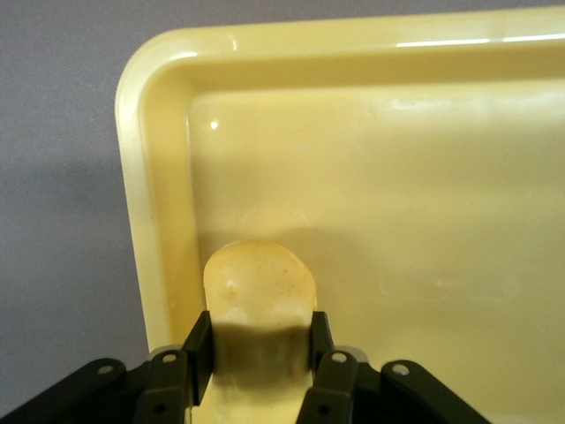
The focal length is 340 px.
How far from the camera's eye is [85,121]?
0.20m

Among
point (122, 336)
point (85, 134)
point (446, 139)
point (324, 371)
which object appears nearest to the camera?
point (324, 371)

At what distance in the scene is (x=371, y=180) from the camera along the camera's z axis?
0.635 ft

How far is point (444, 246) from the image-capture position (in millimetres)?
199

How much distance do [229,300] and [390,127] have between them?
124 millimetres

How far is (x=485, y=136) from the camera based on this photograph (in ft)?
0.60

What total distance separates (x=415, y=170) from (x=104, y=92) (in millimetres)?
184

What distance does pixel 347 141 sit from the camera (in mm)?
190

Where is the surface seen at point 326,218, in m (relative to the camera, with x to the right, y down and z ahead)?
(0.024, 0.002, 0.201)

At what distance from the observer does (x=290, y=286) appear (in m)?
0.15

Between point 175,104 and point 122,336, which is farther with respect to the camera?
point 122,336

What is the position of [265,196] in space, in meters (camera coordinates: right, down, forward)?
(-0.012, -0.011, 0.201)

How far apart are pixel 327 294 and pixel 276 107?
115mm

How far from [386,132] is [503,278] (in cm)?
11.1

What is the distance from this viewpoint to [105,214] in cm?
21.7

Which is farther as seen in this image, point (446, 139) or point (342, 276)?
point (342, 276)

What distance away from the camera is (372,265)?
0.671 ft

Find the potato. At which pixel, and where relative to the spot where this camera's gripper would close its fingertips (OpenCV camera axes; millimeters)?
[258,286], offset (-1, -32, -19)
